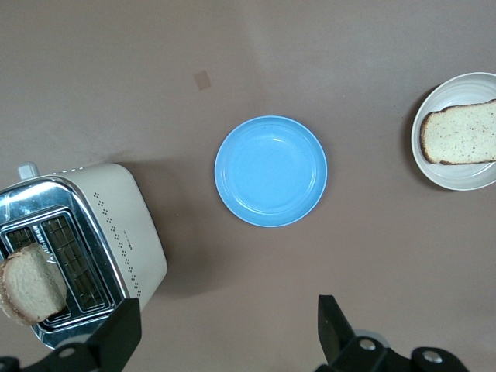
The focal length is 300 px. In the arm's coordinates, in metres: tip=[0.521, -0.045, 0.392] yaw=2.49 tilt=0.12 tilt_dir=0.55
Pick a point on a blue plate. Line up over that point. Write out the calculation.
Blue plate: pixel (271, 164)
Going straight down, the gripper lands at: (254, 180)
Error right in the image ≈ 0.032 m
Error up in the image ≈ 0.028 m
Image right, in the arm's axes = (cos(yaw), sin(yaw)) = (cos(2.49), sin(2.49)) = (-0.795, 0.606)
Image up, in the arm's axes = (-sin(yaw), cos(yaw)) = (-0.606, -0.795)
Move = error right × image right + error up × image up = 0.032 × (-0.795, 0.606) + 0.028 × (-0.606, -0.795) = (-0.042, -0.003) m
New position = tip + move = (0.521, -0.045) + (-0.042, -0.003) = (0.479, -0.048) m
Distance to move = √((-0.042)² + (-0.003)²) = 0.042 m
Lined up to begin with (within 0.02 m)? 0.042 ≥ 0.02, so no
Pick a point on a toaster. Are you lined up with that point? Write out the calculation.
Toaster: pixel (87, 215)
Going straight down, the gripper lands at: (254, 180)
Error right in the image ≈ -0.213 m
Error up in the image ≈ -0.014 m
Image right, in the arm's axes = (cos(yaw), sin(yaw)) = (cos(2.49), sin(2.49)) = (-0.795, 0.606)
Image up, in the arm's axes = (-sin(yaw), cos(yaw)) = (-0.606, -0.795)
Move = error right × image right + error up × image up = -0.213 × (-0.795, 0.606) + (-0.014) × (-0.606, -0.795) = (0.178, -0.118) m
New position = tip + move = (0.521, -0.045) + (0.178, -0.118) = (0.699, -0.163) m
Distance to move = √(0.178² + (-0.118)²) = 0.214 m
Lined up (within 0.02 m)? 0.214 ≥ 0.02, so no
